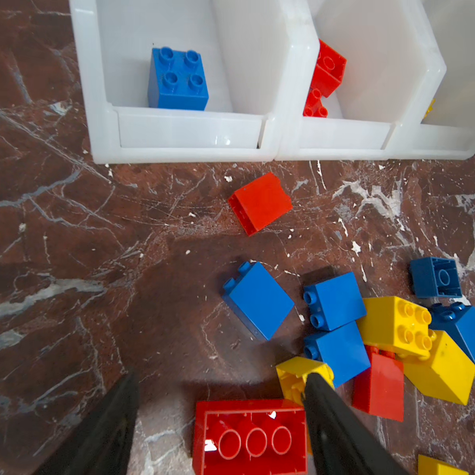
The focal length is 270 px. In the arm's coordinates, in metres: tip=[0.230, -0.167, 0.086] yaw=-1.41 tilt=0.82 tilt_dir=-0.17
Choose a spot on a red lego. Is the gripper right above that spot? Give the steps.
Red lego: pixel (260, 202)
Where the gripper would land: (175, 362)
Gap right in the image ≈ 0.054 m
Gap up in the image ≈ 0.101 m
Image right, in the arm's axes = (cos(yaw), sin(yaw)) = (cos(-1.41), sin(-1.41)) = (0.160, -0.987)
Image up, in the arm's axes = (-sin(yaw), cos(yaw)) = (0.987, 0.160)
Move = gap right × image right + gap up × image up = 0.054 × (0.160, -0.987) + 0.101 × (0.987, 0.160) = (0.108, -0.037) m
Target = tip + move = (0.230, -0.167) + (0.108, -0.037) = (0.338, -0.204) m
Length of the move = √(0.108² + (-0.037)²) = 0.114 m
Lined up (within 0.02 m)? 0.114 ≥ 0.02, so no
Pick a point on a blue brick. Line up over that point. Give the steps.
Blue brick: pixel (255, 297)
Where the gripper would land: (175, 362)
Gap right in the image ≈ 0.048 m
Gap up in the image ≈ 0.037 m
Image right, in the arm's axes = (cos(yaw), sin(yaw)) = (cos(-1.41), sin(-1.41)) = (0.160, -0.987)
Image up, in the arm's axes = (-sin(yaw), cos(yaw)) = (0.987, 0.160)
Move = gap right × image right + gap up × image up = 0.048 × (0.160, -0.987) + 0.037 × (0.987, 0.160) = (0.044, -0.041) m
Target = tip + move = (0.230, -0.167) + (0.044, -0.041) = (0.274, -0.208) m
Length of the move = √(0.044² + (-0.041)²) = 0.060 m
Already lined up (within 0.02 m)? 0.060 ≥ 0.02, so no
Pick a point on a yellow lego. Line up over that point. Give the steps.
Yellow lego: pixel (442, 377)
Where the gripper would land: (175, 362)
Gap right in the image ≈ 0.188 m
Gap up in the image ≈ -0.013 m
Image right, in the arm's axes = (cos(yaw), sin(yaw)) = (cos(-1.41), sin(-1.41)) = (0.160, -0.987)
Image up, in the arm's axes = (-sin(yaw), cos(yaw)) = (0.987, 0.160)
Move = gap right × image right + gap up × image up = 0.188 × (0.160, -0.987) + (-0.013) × (0.987, 0.160) = (0.017, -0.188) m
Target = tip + move = (0.230, -0.167) + (0.017, -0.188) = (0.247, -0.355) m
Length of the move = √(0.017² + (-0.188)²) = 0.189 m
Already lined up (within 0.02 m)? 0.189 ≥ 0.02, so no
